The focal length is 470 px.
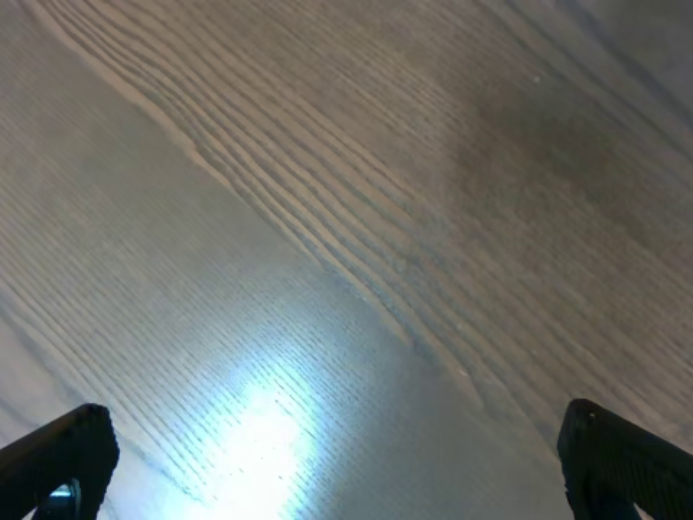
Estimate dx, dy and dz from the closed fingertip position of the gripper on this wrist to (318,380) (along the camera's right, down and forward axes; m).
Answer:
(-0.014, 0.049, 0.226)

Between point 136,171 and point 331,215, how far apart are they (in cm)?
15.0

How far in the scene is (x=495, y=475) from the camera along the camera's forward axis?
12.10 inches

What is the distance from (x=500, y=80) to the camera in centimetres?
31.0

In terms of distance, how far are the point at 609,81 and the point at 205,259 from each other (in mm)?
292

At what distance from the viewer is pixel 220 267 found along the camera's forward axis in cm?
33.0

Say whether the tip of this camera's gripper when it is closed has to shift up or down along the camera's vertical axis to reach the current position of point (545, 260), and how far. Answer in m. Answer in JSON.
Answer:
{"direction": "up", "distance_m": 0.033}

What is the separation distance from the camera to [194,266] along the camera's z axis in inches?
13.08

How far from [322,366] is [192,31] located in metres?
0.258

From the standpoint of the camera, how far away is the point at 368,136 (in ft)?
1.049

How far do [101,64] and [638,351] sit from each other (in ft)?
1.386

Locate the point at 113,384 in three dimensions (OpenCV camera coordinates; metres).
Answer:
(-0.173, 0.092, 0.337)

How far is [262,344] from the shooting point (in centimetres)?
32.6

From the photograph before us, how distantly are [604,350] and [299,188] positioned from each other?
0.223 meters

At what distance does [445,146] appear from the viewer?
0.314 meters

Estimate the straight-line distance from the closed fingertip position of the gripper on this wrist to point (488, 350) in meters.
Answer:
0.237

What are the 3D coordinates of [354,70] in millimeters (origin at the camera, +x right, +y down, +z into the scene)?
(5, -130, 321)

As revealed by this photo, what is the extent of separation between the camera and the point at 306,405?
322 mm

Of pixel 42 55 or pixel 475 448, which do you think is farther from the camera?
pixel 42 55

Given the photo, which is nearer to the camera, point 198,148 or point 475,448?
point 475,448

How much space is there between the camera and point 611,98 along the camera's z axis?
0.992ft

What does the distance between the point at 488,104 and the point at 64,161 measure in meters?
0.311

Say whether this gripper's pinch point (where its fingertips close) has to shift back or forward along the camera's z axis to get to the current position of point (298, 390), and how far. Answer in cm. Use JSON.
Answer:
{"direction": "forward", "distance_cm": 22.7}

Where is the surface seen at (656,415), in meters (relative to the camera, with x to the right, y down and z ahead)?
(0.192, 0.097, 0.297)
